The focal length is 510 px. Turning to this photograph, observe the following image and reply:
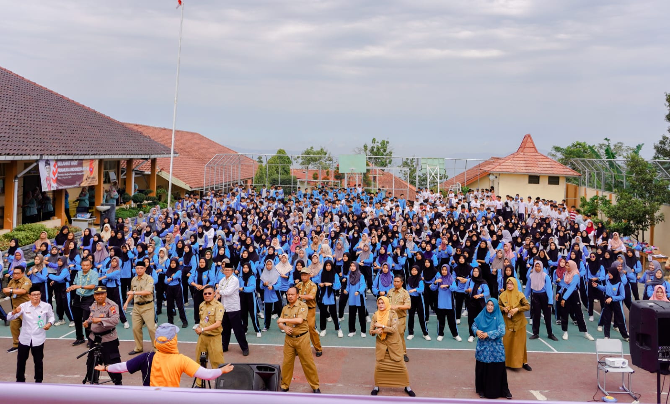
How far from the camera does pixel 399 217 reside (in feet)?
57.4

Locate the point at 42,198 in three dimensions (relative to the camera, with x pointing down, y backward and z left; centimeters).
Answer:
(-12, -1759, 1019)

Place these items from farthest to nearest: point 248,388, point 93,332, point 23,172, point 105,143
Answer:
point 105,143
point 23,172
point 93,332
point 248,388

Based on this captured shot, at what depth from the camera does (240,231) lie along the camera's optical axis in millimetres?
13891

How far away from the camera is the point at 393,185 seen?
22.8m

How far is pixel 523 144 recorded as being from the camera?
28.1 metres

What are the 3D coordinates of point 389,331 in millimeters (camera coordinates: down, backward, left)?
(1846, -7195, -769)

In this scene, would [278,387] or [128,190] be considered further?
[128,190]

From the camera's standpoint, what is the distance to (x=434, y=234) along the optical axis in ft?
45.8

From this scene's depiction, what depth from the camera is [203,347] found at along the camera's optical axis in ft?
24.0

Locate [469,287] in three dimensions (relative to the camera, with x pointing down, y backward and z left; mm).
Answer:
(1666, -9828, -2607)

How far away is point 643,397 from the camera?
7148 mm

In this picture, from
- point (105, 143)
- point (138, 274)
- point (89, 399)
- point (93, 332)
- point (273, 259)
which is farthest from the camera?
point (105, 143)

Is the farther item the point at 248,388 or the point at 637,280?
the point at 637,280

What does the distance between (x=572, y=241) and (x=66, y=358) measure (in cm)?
1264

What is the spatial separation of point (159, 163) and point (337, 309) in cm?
1857

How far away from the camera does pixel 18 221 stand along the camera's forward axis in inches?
671

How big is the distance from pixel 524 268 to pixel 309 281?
6.70 meters

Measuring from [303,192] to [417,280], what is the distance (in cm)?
1385

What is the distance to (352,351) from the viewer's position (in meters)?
9.02

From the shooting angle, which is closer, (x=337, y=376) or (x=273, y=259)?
(x=337, y=376)

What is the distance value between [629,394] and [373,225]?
8608 millimetres

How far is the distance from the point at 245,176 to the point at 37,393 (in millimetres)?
32611
